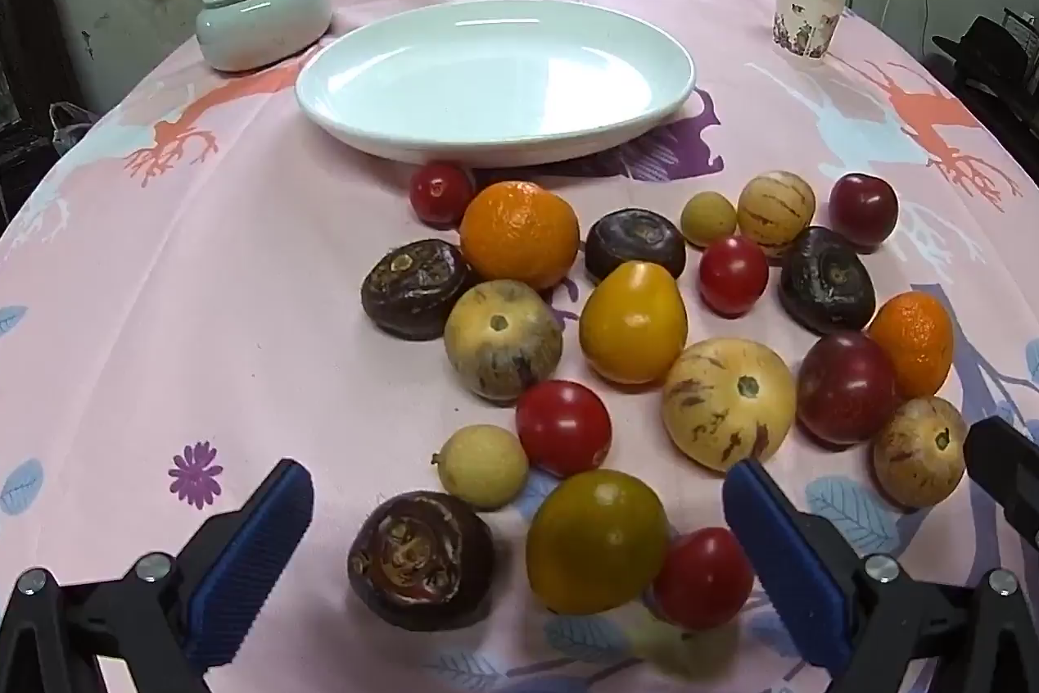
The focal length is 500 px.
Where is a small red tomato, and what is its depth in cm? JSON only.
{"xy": [564, 424], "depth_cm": 14.5}
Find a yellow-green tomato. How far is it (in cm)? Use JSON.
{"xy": [482, 464], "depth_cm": 13.8}
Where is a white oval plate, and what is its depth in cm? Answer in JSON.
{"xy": [491, 83], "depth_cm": 31.4}
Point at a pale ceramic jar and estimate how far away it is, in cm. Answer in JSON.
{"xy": [264, 14], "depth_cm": 34.1}
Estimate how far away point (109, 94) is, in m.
0.96
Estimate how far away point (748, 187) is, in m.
0.21
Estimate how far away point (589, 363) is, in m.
0.17
